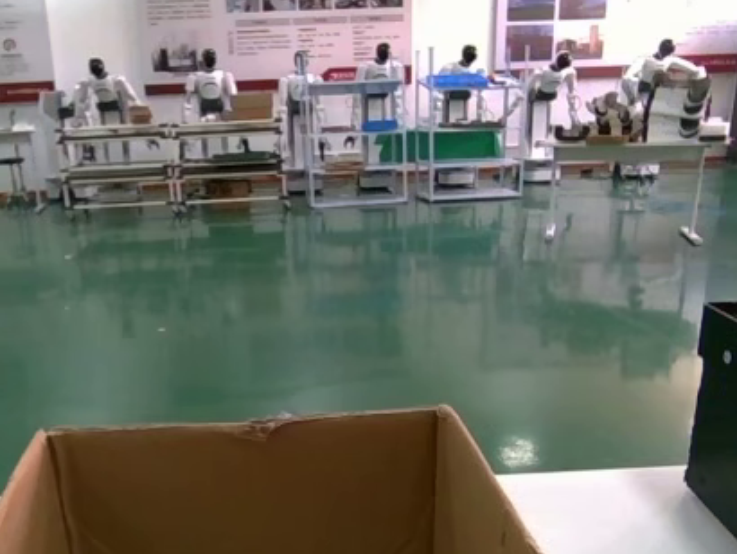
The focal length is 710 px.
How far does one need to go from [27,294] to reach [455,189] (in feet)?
12.559

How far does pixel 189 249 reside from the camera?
487.4 cm

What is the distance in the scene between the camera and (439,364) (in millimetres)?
2970

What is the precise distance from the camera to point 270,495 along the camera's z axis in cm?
41.8

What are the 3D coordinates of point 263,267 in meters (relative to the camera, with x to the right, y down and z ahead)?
(-0.667, -0.060, 4.435)

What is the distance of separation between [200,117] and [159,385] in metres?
4.151

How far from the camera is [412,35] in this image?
271.65 inches

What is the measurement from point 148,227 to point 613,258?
346.6 cm

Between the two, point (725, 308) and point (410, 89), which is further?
point (410, 89)

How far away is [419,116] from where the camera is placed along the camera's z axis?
6677 millimetres

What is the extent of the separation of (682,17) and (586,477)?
7282 millimetres

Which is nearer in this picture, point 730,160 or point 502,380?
point 502,380

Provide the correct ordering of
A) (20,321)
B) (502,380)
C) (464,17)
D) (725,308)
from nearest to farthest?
(725,308) < (502,380) < (20,321) < (464,17)

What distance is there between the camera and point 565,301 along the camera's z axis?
375.9 centimetres

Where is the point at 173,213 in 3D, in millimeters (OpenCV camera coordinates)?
(-1733, -566, 6183)

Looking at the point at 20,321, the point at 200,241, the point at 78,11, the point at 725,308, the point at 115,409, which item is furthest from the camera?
the point at 78,11

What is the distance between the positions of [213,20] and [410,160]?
7.455 ft

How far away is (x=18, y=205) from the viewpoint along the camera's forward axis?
644.2 centimetres

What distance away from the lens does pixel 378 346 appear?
3.150m

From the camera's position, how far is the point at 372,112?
6449 millimetres

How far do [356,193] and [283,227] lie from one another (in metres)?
1.192

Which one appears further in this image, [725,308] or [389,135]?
[389,135]

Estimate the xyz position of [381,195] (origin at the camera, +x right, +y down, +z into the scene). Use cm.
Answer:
(10.6, -72.2, 645.5)
